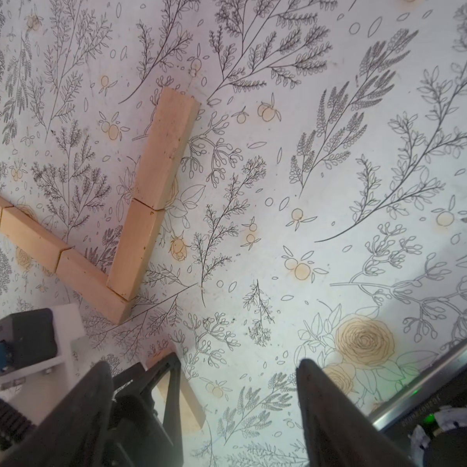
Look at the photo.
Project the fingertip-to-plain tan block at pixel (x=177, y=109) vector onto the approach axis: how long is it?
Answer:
16.1 cm
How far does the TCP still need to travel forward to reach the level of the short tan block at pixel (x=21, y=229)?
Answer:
19.6 cm
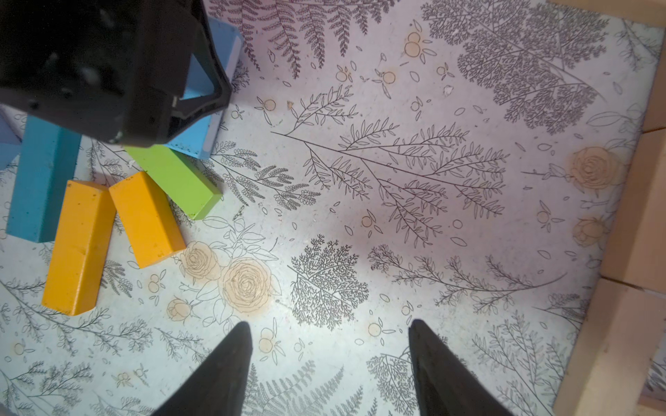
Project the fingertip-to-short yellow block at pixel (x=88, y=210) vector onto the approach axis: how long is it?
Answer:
8.7 cm
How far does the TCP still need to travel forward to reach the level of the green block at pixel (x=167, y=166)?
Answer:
9.7 cm
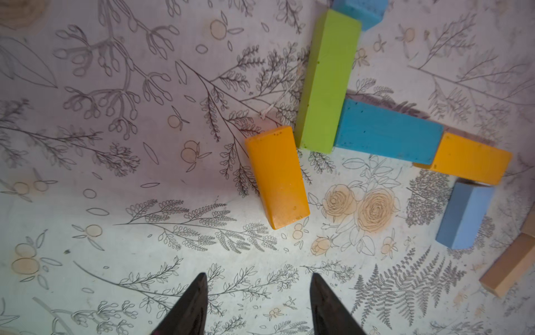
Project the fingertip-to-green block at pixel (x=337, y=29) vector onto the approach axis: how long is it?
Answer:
7.1 cm
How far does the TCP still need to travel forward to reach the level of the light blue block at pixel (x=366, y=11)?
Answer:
7.5 cm
